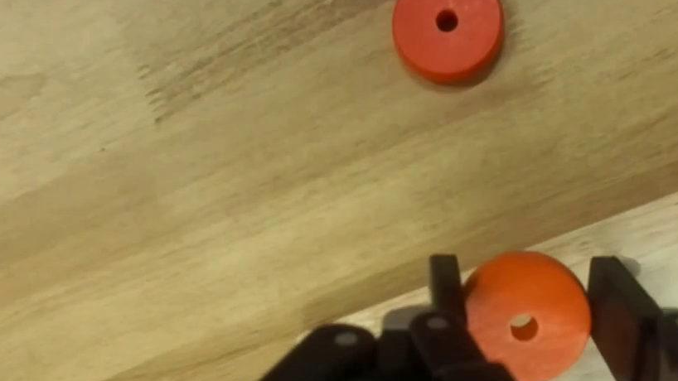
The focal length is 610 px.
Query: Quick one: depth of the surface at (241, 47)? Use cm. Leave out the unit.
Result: 22.8
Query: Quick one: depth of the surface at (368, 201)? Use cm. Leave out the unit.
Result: 21.6
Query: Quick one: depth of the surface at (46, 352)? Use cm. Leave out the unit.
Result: 24.3
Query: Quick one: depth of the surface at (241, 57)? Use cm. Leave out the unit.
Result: 22.8
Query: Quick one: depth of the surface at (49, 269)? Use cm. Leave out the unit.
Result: 24.4
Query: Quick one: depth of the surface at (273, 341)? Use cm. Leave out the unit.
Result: 22.2
